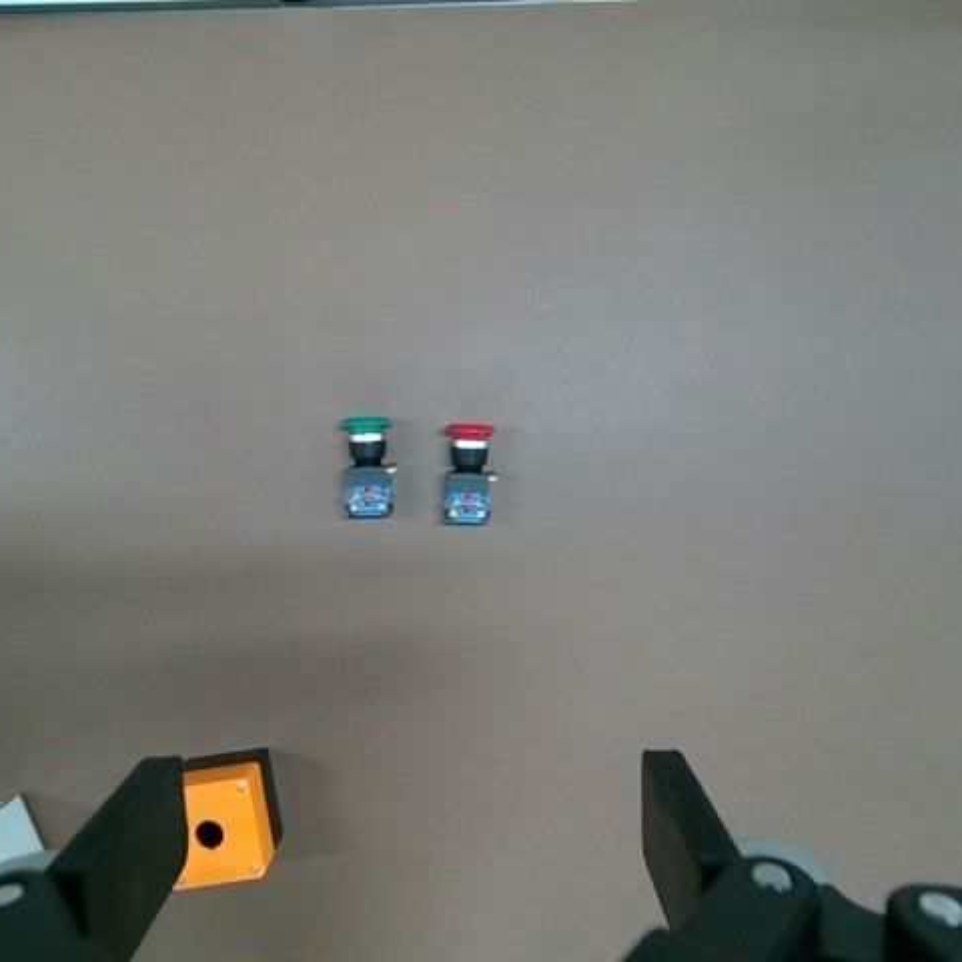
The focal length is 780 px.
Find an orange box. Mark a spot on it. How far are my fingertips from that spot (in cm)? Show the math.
Where the fingertips would meet: pixel (414, 766), depth ≈ 16.4 cm
Orange box: pixel (219, 818), depth ≈ 59.0 cm
Ahead = object depth − fingertip depth = 59.0 − 16.4 = 42.6 cm
Right of the fingertips ≈ -17.8 cm
Down from the fingertips ≈ 19.6 cm
Straight-line distance = √(ahead² + right² + down²) = √(42.6² + (-17.8)² + 19.6²) = 50.2 cm
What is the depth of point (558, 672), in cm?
63.9
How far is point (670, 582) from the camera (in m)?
0.633
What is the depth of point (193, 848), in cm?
59.1
